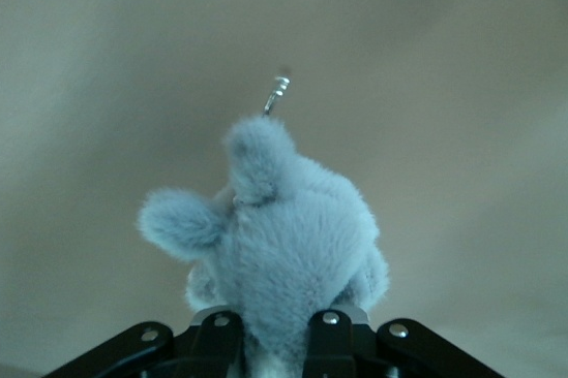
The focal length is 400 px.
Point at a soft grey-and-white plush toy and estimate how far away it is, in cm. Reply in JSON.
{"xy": [282, 248], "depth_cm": 12.5}
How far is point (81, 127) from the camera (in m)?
0.292
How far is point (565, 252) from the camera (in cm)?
47.4
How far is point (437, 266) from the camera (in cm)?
44.8
